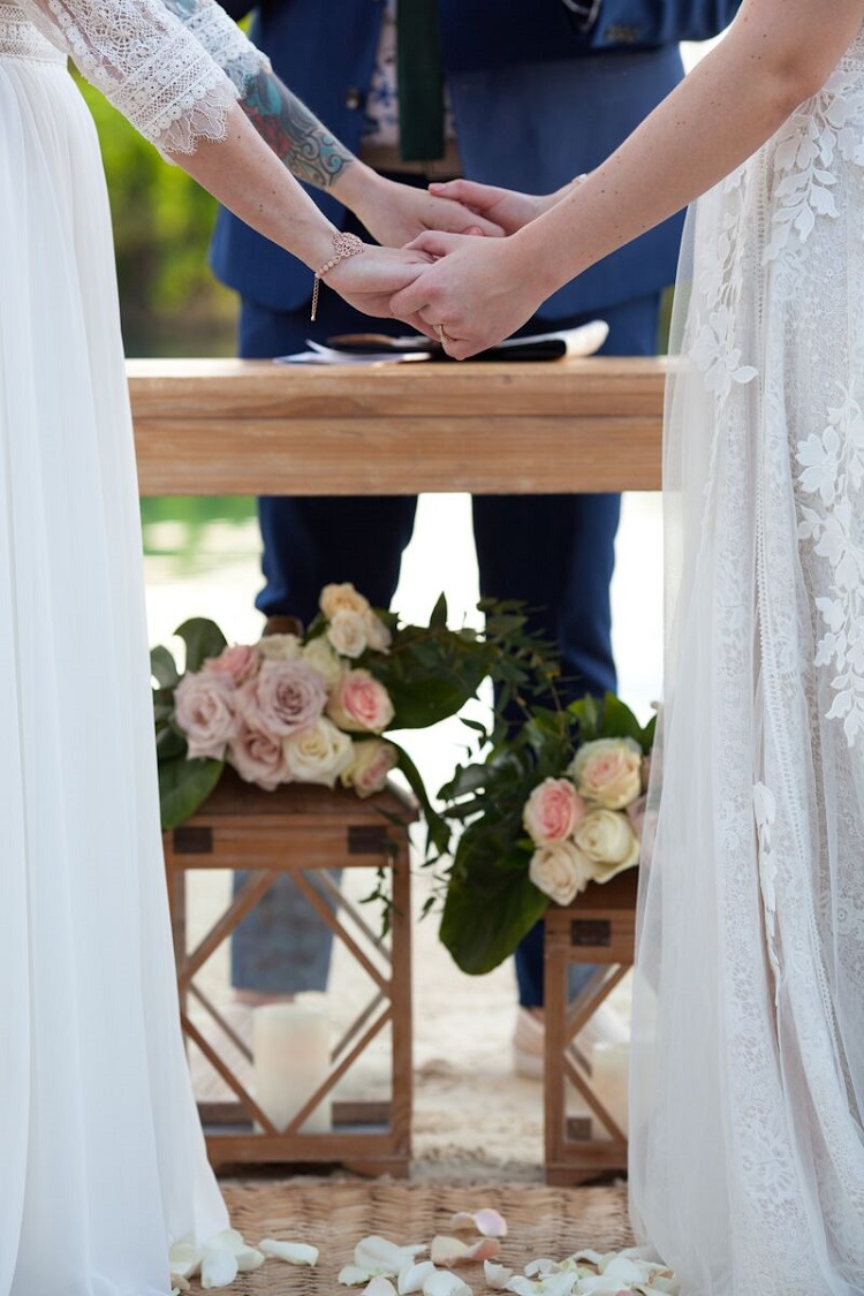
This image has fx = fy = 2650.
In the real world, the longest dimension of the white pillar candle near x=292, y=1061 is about 0.15 m.
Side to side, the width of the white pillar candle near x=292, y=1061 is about 0.09 m.
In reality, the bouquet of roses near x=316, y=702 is 0.41 m wide.
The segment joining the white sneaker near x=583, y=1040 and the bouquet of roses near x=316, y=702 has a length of 0.56 m.
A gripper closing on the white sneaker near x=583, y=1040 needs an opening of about 0.09 m.
